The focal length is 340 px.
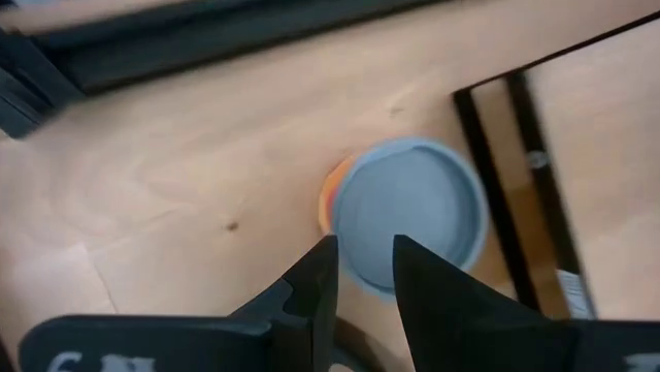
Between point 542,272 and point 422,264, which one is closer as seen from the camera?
point 422,264

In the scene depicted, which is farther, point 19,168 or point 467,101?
point 467,101

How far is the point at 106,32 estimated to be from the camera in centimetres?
11.0

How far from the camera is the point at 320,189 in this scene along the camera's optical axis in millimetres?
151

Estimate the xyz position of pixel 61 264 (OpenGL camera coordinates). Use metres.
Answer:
(-0.105, -0.029, -0.128)

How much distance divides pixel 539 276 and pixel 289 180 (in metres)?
0.124

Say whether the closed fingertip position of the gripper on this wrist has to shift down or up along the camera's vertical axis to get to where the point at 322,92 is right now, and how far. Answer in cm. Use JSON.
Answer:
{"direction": "up", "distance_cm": 6.2}

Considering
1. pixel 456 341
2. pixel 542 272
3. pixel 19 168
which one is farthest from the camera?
pixel 542 272

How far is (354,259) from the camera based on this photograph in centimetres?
12.5

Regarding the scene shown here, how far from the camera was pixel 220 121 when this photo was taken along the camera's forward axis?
139 mm

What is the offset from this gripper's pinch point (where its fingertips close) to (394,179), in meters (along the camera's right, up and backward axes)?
(0.014, 0.023, -0.020)

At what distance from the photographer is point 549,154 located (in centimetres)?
12.7

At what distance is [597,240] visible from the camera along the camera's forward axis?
5.22 inches

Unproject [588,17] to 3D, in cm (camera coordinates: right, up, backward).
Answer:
(14.0, 9.4, -18.1)

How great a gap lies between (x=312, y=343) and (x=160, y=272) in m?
0.103

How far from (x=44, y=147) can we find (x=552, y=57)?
0.195 meters

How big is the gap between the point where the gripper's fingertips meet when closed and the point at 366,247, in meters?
0.018

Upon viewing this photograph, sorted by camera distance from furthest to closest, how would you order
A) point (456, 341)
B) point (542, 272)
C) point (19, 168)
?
point (542, 272) > point (19, 168) > point (456, 341)

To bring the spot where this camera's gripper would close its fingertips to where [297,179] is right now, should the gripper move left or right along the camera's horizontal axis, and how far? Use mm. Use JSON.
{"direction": "left", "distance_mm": 26}

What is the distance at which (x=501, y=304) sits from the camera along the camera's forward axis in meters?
0.063

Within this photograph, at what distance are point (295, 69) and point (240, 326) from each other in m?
0.129

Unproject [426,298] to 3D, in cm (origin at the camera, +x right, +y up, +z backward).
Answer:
(2.1, -2.5, -7.6)

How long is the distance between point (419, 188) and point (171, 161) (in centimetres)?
10.1

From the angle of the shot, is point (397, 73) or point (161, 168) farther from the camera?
point (397, 73)

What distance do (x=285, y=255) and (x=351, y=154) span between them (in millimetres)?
55

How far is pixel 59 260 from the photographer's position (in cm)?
12.8

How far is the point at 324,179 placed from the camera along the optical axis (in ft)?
0.497
